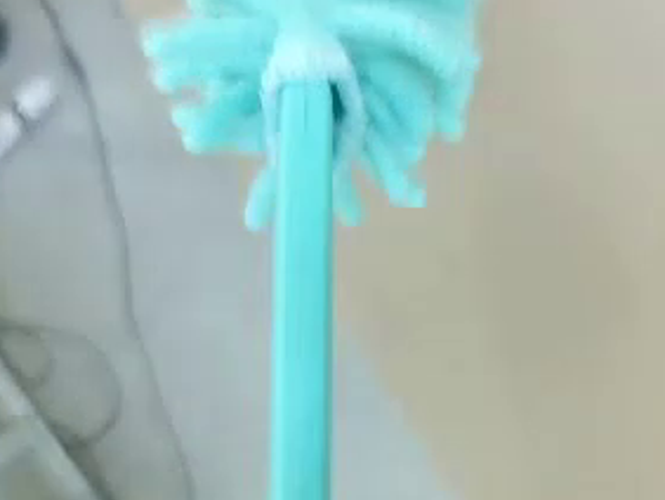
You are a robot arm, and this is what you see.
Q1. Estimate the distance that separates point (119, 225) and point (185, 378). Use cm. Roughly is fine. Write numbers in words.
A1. Thirty-four centimetres

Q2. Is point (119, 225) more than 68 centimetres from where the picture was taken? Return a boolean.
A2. True

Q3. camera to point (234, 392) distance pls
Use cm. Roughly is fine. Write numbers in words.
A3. One hundred sixty-seven centimetres

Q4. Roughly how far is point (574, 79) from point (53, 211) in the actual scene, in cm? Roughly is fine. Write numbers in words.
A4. One hundred forty-five centimetres

